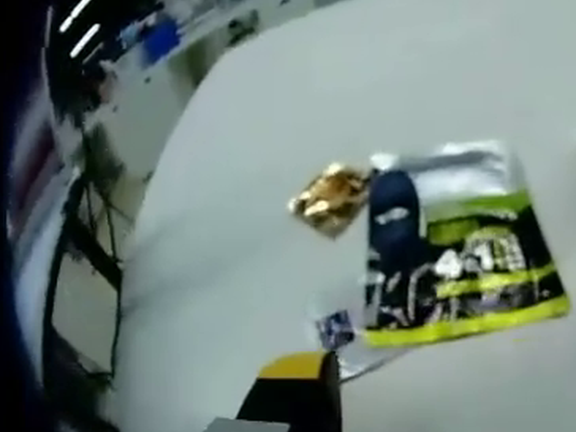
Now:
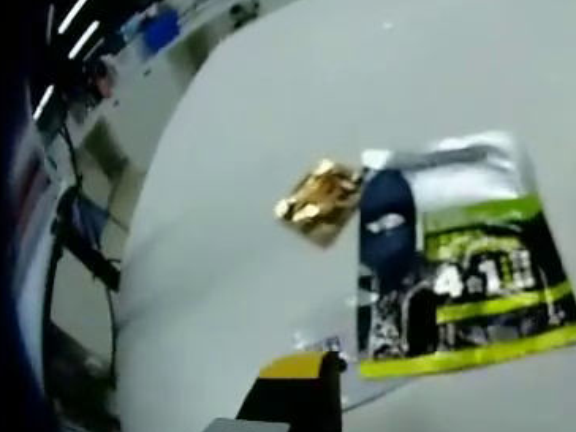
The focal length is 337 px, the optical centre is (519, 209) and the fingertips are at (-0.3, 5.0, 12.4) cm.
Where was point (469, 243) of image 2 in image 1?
[466, 231]
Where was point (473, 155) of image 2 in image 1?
[470, 159]
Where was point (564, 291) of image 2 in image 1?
[549, 271]
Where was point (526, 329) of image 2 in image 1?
[516, 303]
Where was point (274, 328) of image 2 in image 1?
[284, 308]
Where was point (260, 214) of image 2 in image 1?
[272, 208]
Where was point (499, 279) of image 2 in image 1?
[492, 261]
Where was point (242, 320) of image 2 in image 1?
[253, 302]
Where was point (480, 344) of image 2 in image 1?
[477, 315]
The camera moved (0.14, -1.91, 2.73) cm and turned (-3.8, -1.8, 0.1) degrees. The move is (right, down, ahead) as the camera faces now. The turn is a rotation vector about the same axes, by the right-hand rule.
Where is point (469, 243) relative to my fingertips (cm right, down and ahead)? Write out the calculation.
Match in image 1: (466, 231)
Lens distortion: small
With the camera's turn undone = (466, 231) rotated by (3.8, 1.8, -0.1) degrees = (477, 209)
Disparity in y = 209 - 243 = -34 px
Pixels from centre = 209 - 209 = 0 px
Depth = (focal length × move down - pixels from centre × move ahead) / disparity = (337 × (-1.91) - 0 × 2.73) / (-34) = (-643.67 - 0) / (-34) = -643.67 / (-34) = 18.9 cm
Right of the camera = (x - centre x) × depth / focal length = (469 - 519) × 18.9 / 337 = -2.8 cm
Down from the camera = (y - centre y) × depth / focal length = (243 - 209) × 18.9 / 337 = 1.9 cm
Offset = (right, down, depth) - fingertips = (-2.8, 1.9, 18.9) - (-0.3, 5.0, 12.4) = (-2.5, -3.1, 6.5) cm
Is that point where the fingertips would close? no
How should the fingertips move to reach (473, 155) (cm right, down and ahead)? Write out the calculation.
Match in image 1: (470, 159)
Lens distortion: small
With the camera's turn undone = (470, 159) rotated by (3.8, 1.8, -0.1) degrees = (480, 136)
Disparity in y = 136 - 155 = -19 px
Pixels from centre = 136 - 209 = -73 px
Depth = (focal length × move down - pixels from centre × move ahead) / disparity = (337 × (-1.91) - (-73) × 2.73) / (-19) = (-643.67 - (-199.29)) / (-19) = -444.38 / (-19) = 23.4 cm
Right of the camera = (x - centre x) × depth / focal length = (473 - 519) × 23.4 / 337 = -3.2 cm
Down from the camera = (y - centre y) × depth / focal length = (155 - 209) × 23.4 / 337 = -3.7 cm
Offset = (right, down, depth) - fingertips = (-3.2, -3.7, 23.4) - (-0.3, 5.0, 12.4) = (-2.9, -8.7, 11.0) cm
Is that point where the fingertips would close? no
